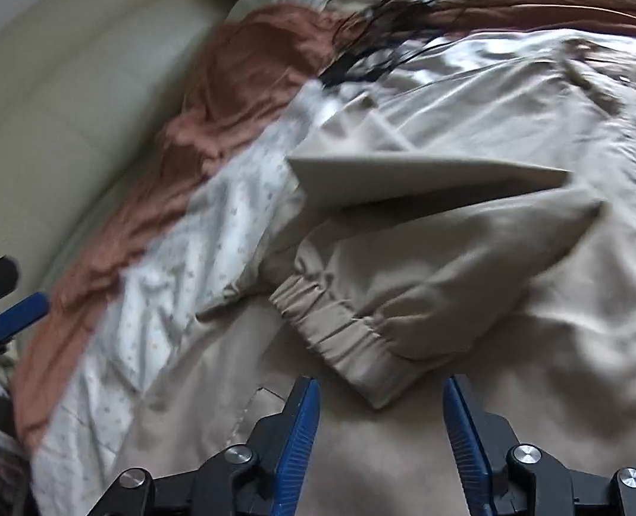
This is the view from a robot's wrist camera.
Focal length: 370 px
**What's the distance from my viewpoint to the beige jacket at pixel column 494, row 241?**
0.18 meters

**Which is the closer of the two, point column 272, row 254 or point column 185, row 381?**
Point column 185, row 381

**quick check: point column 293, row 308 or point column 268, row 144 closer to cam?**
Point column 293, row 308

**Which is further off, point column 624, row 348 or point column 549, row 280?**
Point column 549, row 280

